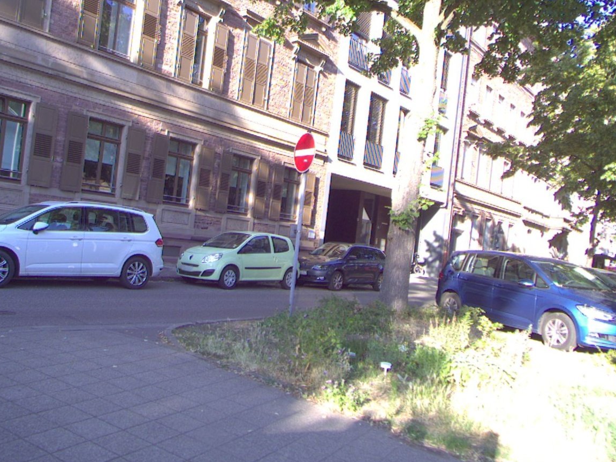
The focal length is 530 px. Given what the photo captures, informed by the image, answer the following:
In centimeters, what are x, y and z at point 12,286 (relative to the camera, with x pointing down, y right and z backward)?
(99, -547, -930)

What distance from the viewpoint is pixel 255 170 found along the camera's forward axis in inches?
738

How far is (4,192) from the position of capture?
12.2 metres

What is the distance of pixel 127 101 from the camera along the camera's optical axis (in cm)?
1454

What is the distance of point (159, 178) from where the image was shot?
15535 millimetres

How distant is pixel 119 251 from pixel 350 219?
19.4 metres

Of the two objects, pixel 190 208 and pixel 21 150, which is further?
pixel 190 208

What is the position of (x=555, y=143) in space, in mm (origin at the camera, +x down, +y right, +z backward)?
(-3071, 8877, -20041)

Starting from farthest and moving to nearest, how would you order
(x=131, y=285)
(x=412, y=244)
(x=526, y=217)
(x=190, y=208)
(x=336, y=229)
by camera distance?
1. (x=526, y=217)
2. (x=336, y=229)
3. (x=190, y=208)
4. (x=131, y=285)
5. (x=412, y=244)

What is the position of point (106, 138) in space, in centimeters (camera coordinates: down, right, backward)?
(-251, -568, -1432)

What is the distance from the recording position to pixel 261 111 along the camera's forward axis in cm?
1867

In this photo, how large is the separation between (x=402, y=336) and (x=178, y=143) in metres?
11.6

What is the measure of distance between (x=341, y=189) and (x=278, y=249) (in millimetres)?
14429

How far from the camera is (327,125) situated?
2170 centimetres

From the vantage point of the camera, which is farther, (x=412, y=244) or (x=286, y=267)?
(x=286, y=267)

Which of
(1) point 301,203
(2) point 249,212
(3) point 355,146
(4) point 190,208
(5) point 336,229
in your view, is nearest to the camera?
(4) point 190,208

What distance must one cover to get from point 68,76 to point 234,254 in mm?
6129

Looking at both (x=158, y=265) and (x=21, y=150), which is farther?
(x=21, y=150)

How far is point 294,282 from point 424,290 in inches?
352

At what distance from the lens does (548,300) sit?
9870mm

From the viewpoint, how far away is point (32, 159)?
1257 centimetres

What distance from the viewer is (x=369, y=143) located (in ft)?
79.4

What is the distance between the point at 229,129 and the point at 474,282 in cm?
955
